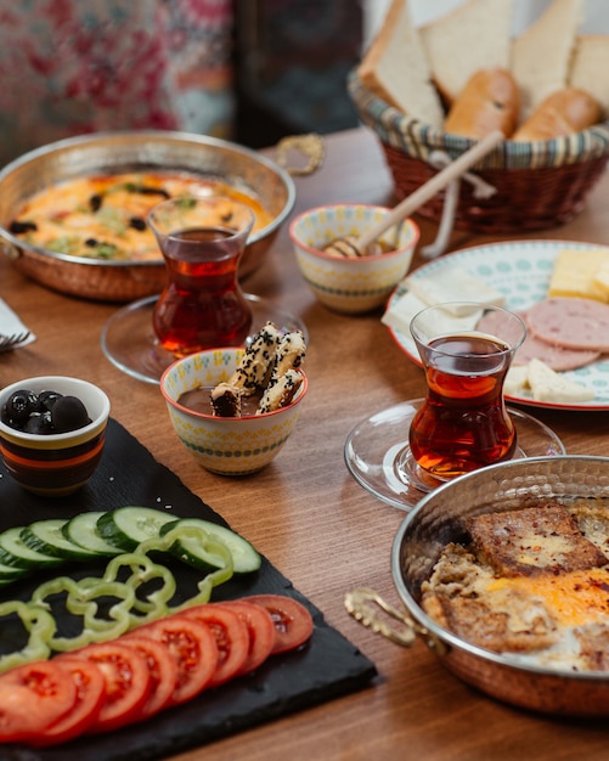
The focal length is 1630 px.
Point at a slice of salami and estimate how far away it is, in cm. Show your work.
Location: (543, 348)
Edges: (478, 323), (588, 364)
Span in the image = √((588 - 478)² + (364 - 323)²) = 117 px
Actual span ≈ 6.9 cm
Depth = focal length · actual span / span in the image = 1630 · 6.9 / 117 = 96.1 cm
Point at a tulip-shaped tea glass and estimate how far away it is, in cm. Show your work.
Location: (450, 407)
Edges: (382, 500), (516, 315)
Span in the image = √((516 - 382)² + (500 - 315)²) = 228 px
Actual span ≈ 12.0 cm
Depth = focal length · actual span / span in the image = 1630 · 12.0 / 228 = 85.8 cm
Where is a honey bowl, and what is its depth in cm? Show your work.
Location: (351, 270)
Edges: (291, 237), (405, 272)
Span in the image = √((405 - 291)² + (272 - 237)²) = 119 px
Actual span ≈ 7.6 cm
Depth = focal length · actual span / span in the image = 1630 · 7.6 / 119 = 104.1 cm
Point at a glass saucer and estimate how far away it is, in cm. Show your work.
Location: (398, 462)
Edges: (347, 462), (558, 438)
Span in the image = √((558 - 347)² + (462 - 438)²) = 212 px
Actual span ≈ 11.6 cm
Depth = focal length · actual span / span in the image = 1630 · 11.6 / 212 = 89.2 cm
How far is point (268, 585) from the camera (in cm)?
78.3
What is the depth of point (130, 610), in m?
0.762
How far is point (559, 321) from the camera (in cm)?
98.5
